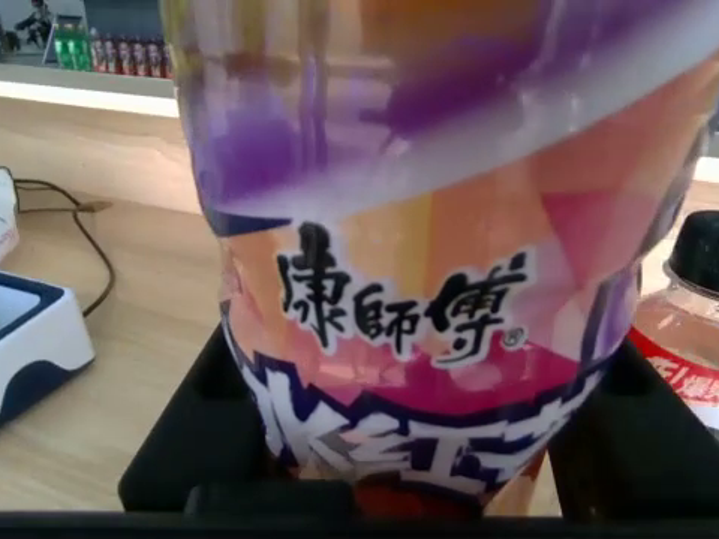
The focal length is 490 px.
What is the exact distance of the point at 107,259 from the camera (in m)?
0.517

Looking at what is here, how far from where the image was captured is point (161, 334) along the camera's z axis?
0.401 metres

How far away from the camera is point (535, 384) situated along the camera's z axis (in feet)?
0.217

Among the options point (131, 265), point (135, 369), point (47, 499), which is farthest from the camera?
point (131, 265)

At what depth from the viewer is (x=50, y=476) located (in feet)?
0.914

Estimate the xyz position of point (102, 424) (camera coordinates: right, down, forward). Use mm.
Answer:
(-165, 100, 314)

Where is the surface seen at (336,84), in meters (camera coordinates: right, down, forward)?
(-0.002, -0.018, 0.048)

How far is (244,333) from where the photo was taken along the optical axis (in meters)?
0.070

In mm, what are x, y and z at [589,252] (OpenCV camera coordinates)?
(28, -2, 58)

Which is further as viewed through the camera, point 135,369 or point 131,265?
point 131,265

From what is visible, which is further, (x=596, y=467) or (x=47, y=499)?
(x=47, y=499)

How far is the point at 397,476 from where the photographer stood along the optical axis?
0.072 meters

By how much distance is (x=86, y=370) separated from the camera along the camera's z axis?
1.192 ft

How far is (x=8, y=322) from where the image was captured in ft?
1.041

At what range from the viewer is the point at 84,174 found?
2.265 feet

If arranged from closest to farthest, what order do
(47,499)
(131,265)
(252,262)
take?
(252,262), (47,499), (131,265)

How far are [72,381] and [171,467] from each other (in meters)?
0.340

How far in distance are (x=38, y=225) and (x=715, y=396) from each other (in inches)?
26.97

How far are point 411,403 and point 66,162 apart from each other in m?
0.777

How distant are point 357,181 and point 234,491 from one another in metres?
0.043

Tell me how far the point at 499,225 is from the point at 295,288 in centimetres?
2.6

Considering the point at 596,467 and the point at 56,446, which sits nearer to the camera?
the point at 596,467

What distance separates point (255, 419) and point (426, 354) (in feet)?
0.111
